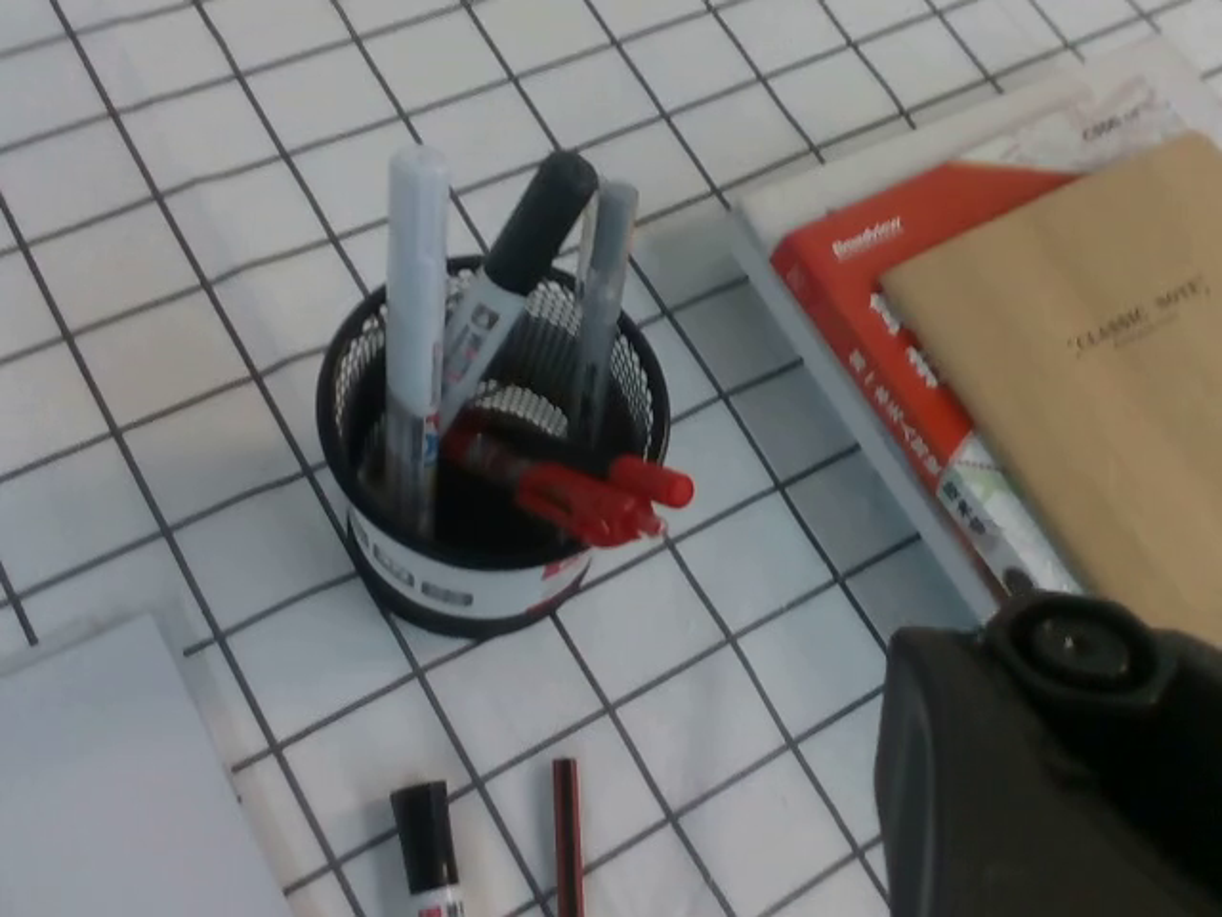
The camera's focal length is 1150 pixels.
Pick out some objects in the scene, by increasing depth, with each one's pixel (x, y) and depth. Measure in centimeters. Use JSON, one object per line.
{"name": "white marker", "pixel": [419, 176], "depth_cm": 26.6}
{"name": "white marker", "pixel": [564, 184], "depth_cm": 27.5}
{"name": "red pen", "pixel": [592, 511], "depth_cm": 28.5}
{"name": "red pen", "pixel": [629, 472], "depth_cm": 28.6}
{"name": "clear gray pen", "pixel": [604, 277], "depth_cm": 29.1}
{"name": "black mesh pen holder", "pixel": [489, 568], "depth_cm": 29.6}
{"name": "white book", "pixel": [117, 799], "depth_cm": 33.5}
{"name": "white marker", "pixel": [421, 810], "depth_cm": 33.7}
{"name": "black pencil", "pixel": [564, 770], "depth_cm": 35.5}
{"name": "brown notebook", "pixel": [1079, 327], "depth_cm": 38.3}
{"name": "red book", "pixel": [831, 266], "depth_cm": 38.6}
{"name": "white book", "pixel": [766, 214], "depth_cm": 41.0}

